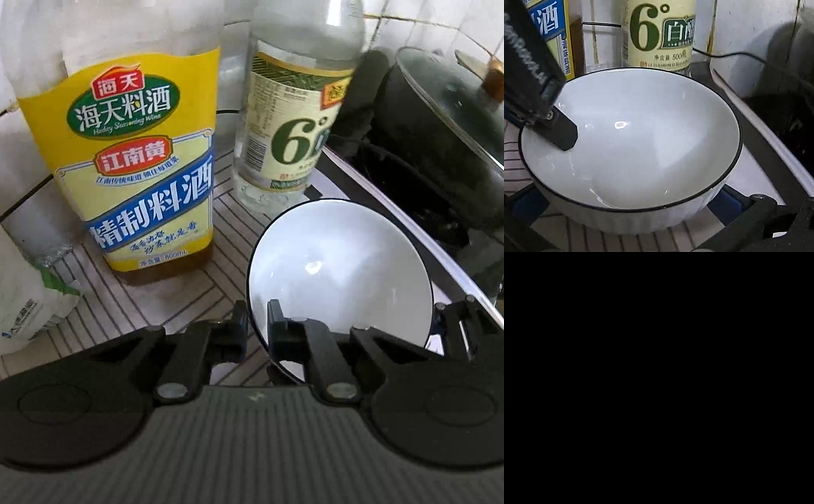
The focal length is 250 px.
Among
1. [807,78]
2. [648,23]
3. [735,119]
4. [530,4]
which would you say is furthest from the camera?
[807,78]

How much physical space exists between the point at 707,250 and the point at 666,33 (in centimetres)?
16.7

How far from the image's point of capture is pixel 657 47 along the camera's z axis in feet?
0.649

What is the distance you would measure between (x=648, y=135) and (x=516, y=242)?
0.376 ft

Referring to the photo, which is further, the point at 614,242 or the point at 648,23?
the point at 648,23

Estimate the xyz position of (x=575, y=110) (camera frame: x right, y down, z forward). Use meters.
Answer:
(-0.053, -0.010, 0.156)

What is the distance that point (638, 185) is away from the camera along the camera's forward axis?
0.142 meters

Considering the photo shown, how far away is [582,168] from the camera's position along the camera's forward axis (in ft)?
0.466

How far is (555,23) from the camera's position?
163 mm

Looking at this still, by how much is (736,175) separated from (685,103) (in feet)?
0.242

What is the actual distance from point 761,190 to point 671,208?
0.118m

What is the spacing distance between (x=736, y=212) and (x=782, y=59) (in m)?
0.342

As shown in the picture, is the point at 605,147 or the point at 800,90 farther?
the point at 800,90

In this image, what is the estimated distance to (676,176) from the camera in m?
0.140

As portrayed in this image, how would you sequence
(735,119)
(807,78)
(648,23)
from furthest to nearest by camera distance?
1. (807,78)
2. (648,23)
3. (735,119)

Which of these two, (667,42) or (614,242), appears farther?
(667,42)

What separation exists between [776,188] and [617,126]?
12.9cm

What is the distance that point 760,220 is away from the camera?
7.4cm

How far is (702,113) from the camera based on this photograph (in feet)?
0.491

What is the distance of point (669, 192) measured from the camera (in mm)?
134

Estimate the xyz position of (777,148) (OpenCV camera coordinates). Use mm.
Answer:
(109, 20, 216)

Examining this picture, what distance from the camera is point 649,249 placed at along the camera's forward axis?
13.7 cm

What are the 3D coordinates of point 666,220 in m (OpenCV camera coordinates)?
(0.003, 0.036, 0.094)
